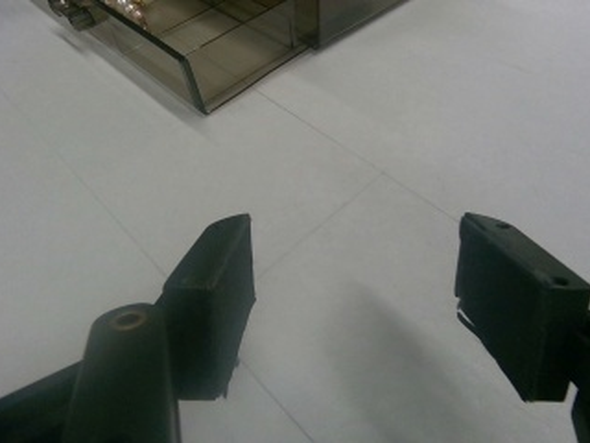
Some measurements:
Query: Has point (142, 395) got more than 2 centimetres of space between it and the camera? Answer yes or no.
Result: yes
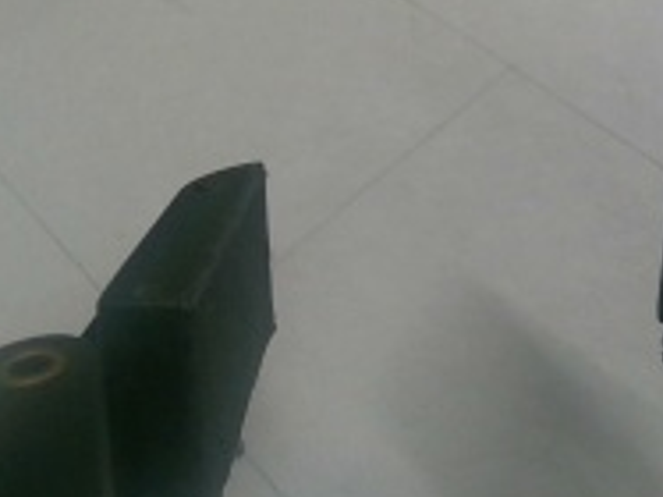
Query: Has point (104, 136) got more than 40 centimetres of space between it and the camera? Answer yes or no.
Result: no
